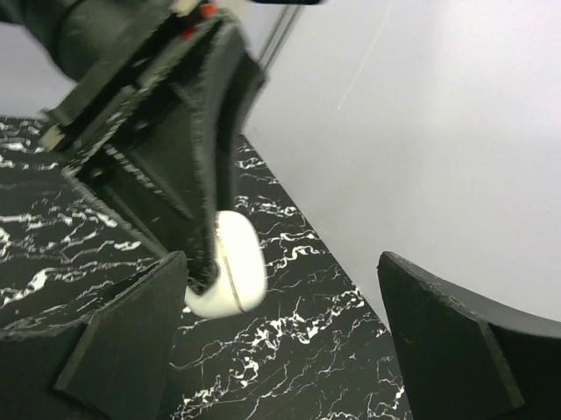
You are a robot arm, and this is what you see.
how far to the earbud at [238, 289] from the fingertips 31 mm
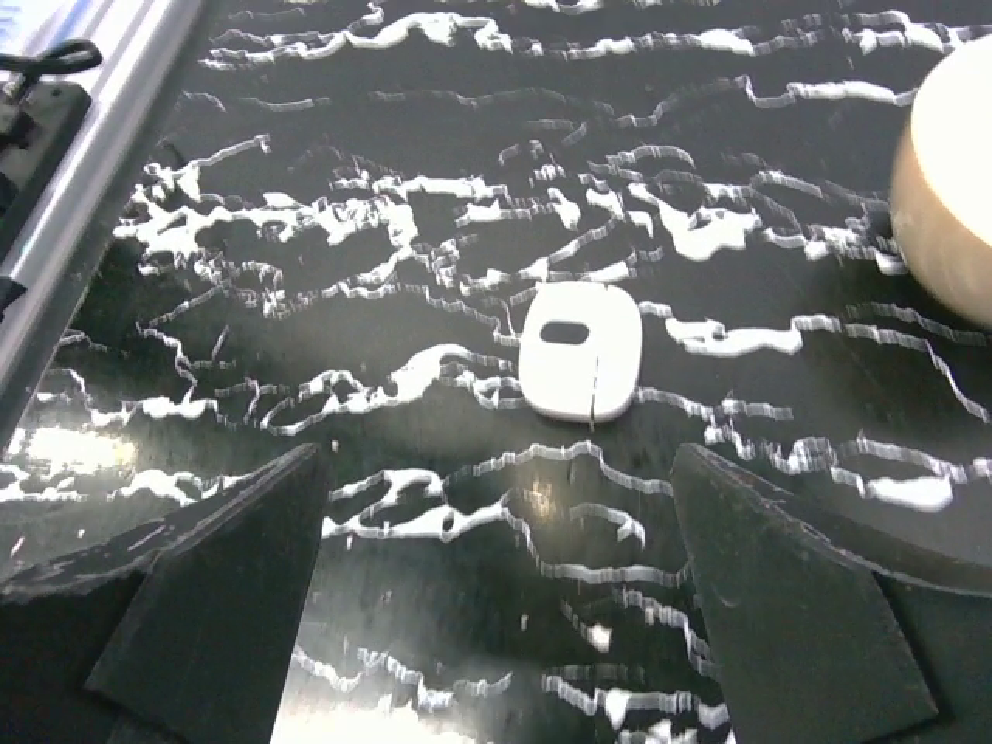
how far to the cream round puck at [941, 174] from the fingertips 175 mm
